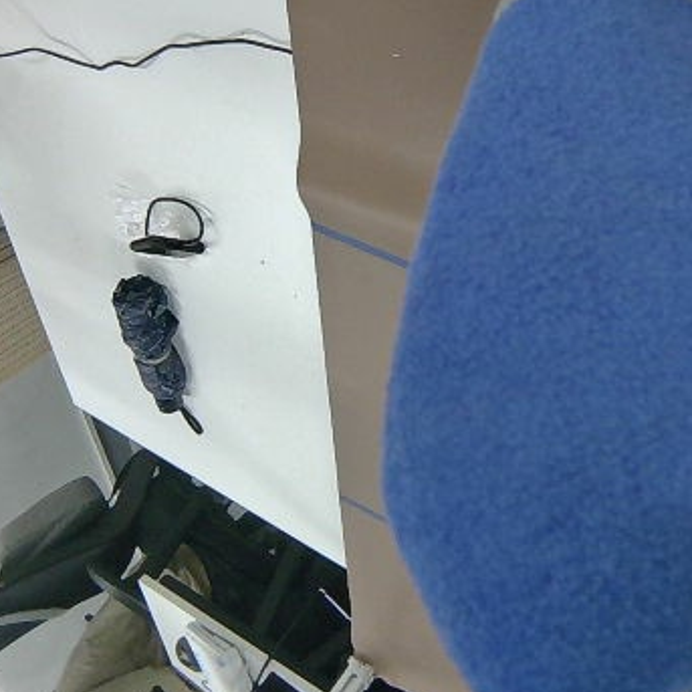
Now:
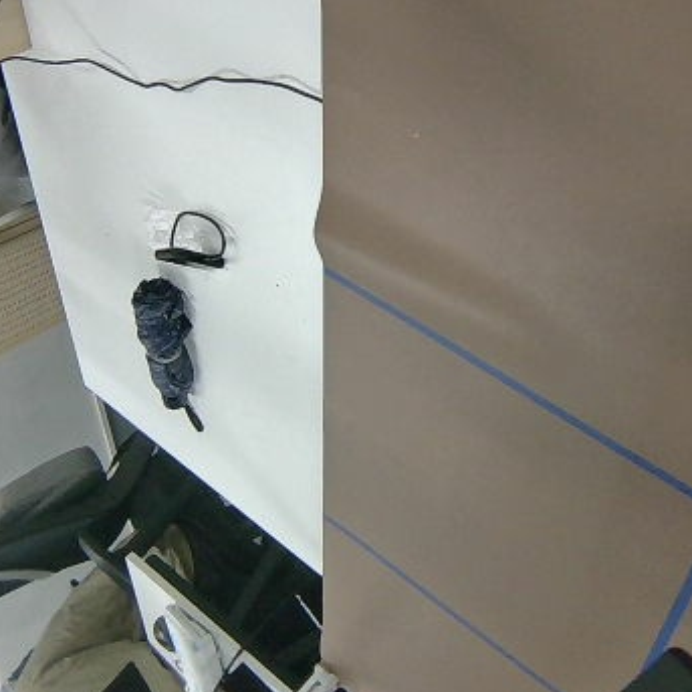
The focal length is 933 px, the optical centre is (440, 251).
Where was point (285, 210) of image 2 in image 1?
[262, 179]
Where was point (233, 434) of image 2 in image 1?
[234, 432]
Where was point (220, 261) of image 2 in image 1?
[200, 245]
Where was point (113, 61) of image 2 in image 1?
[63, 46]
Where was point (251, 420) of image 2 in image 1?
[251, 413]
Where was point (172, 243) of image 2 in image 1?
[147, 233]
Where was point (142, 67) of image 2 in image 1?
[94, 48]
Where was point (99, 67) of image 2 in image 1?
[49, 54]
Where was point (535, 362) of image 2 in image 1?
hidden
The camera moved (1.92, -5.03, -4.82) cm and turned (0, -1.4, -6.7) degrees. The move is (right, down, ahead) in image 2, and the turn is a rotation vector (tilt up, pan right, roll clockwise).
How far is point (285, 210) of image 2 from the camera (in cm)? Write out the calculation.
In image 1: (262, 179)
Lens distortion: small
Corrected for the turn = (262, 179) rotated by (0, 1.4, 6.7) degrees = (295, 160)
Shift in y = 160 - 210 = -50 px
Pixels from centre = 160 - 251 = -91 px
Depth = (focal length * move down - pixels from centre * move ahead) / shift = (933 * (-5.03) - (-91) * (-4.82)) / (-50) = (-4692.99 - 438.62) / (-50) = -5131.61 / (-50) = 102.6 cm
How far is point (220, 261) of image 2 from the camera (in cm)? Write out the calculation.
In image 1: (200, 245)
Lens distortion: small
Corrected for the turn = (200, 245) rotated by (0, 1.4, 6.7) degrees = (226, 219)
Shift in y = 219 - 261 = -42 px
Pixels from centre = 219 - 251 = -32 px
Depth = (focal length * move down - pixels from centre * move ahead) / shift = (933 * (-5.03) - (-32) * (-4.82)) / (-42) = (-4692.99 - 154.24) / (-42) = -4847.23 / (-42) = 115.4 cm
